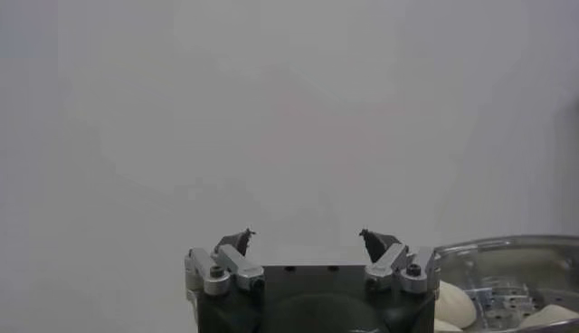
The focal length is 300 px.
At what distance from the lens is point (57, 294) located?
0.613m

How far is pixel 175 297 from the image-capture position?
63.8 cm

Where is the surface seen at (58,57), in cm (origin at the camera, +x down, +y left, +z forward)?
(-24.0, 50.8, 64.3)

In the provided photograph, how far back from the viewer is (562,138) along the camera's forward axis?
84.6 cm

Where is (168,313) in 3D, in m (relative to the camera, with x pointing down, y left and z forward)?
(0.312, 0.263, 0.634)

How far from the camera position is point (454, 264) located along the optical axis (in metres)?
0.459

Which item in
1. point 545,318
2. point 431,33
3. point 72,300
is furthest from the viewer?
point 431,33

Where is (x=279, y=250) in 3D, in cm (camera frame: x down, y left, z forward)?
(18.5, 2.7, 66.8)

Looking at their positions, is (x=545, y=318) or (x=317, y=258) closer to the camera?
(x=545, y=318)

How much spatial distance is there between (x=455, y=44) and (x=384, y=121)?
31.4 centimetres

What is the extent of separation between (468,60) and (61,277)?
3.663ft

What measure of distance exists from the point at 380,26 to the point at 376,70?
116 millimetres

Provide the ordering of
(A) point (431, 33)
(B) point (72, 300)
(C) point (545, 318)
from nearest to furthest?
1. (C) point (545, 318)
2. (B) point (72, 300)
3. (A) point (431, 33)

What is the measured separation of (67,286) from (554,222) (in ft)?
3.890

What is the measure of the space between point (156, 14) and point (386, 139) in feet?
2.027

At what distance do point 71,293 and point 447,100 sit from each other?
0.993 m

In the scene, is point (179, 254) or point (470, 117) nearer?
point (179, 254)

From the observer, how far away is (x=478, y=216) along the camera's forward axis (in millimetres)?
745

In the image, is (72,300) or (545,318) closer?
(545,318)

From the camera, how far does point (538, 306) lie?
0.393 metres

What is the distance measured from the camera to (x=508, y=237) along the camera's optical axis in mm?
431

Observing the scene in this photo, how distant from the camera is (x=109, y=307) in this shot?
625 millimetres

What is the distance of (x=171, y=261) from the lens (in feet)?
2.116
